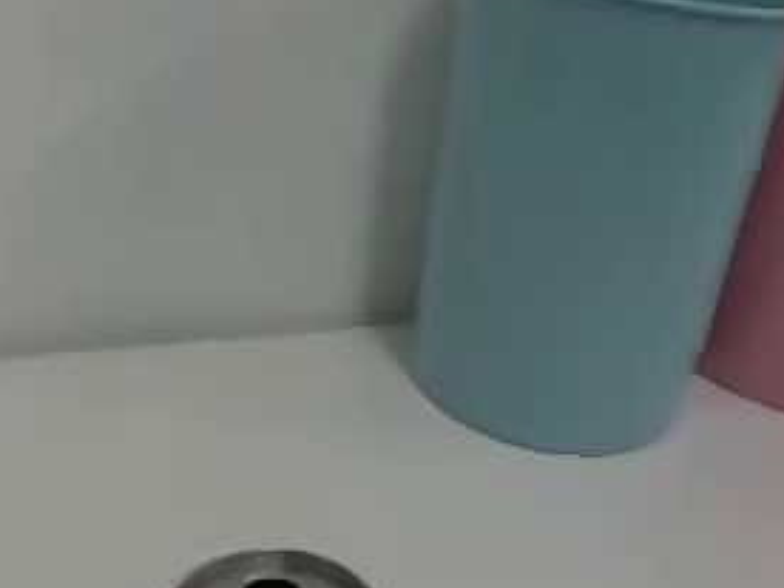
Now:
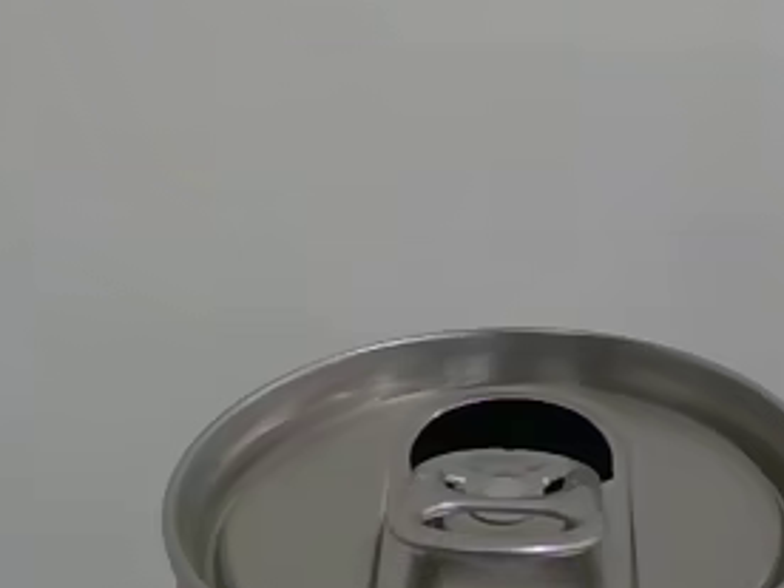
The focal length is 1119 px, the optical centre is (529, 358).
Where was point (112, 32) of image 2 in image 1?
out of view
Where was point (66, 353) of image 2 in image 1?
out of view
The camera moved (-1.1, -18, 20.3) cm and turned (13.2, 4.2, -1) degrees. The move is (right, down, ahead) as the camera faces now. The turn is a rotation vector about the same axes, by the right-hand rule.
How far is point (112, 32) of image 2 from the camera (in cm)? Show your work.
In image 1: out of view, so can't triangulate
Depth ≈ 28.3 cm
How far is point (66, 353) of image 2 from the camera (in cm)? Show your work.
In image 1: out of view, so can't triangulate
Depth ≈ 30.1 cm
